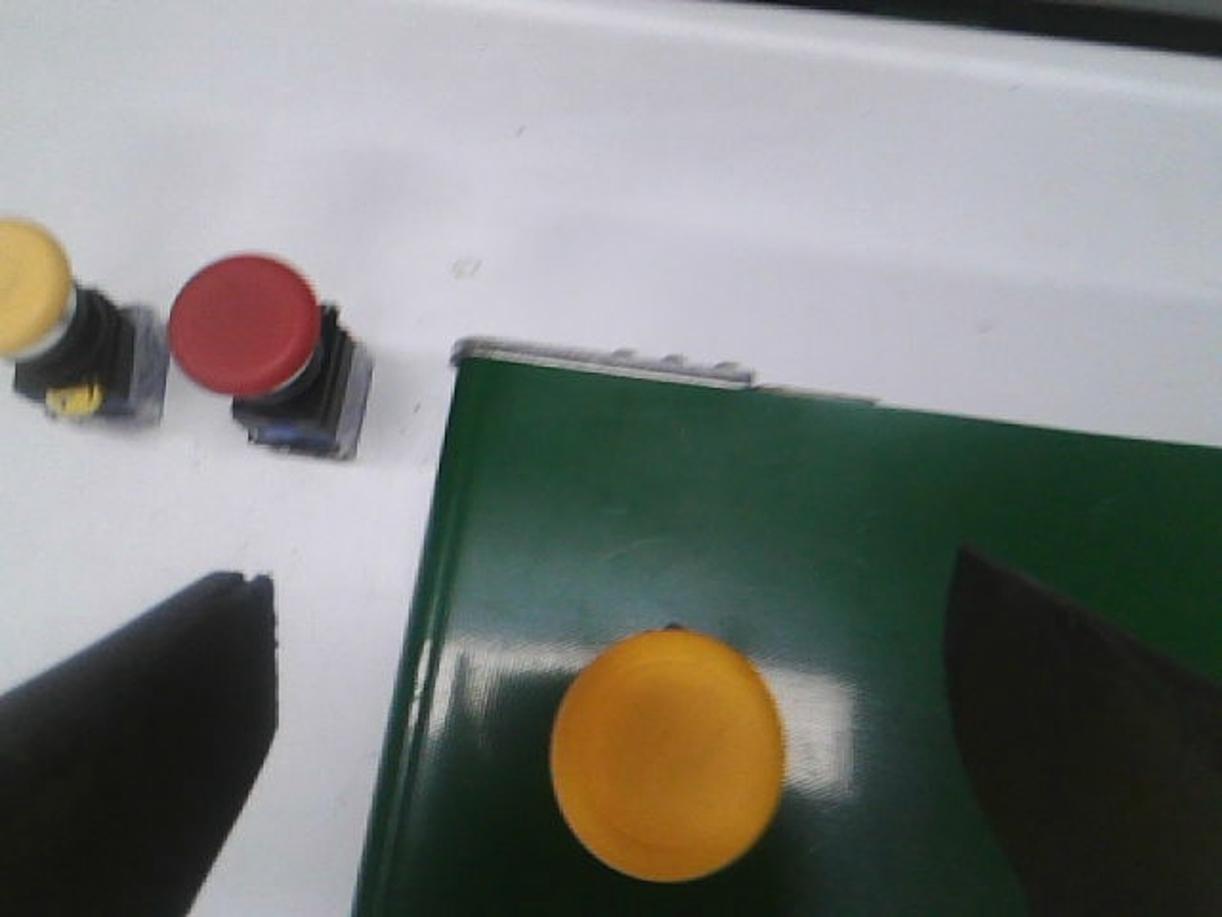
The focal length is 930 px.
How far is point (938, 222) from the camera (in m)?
0.331
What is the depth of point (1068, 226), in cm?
33.1
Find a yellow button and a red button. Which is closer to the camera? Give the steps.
Yellow button: pixel (669, 736), depth ≈ 16.2 cm
Red button: pixel (243, 316), depth ≈ 24.1 cm
Compare the depths: 16.2 < 24.1
Closer: yellow button
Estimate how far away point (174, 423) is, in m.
0.308
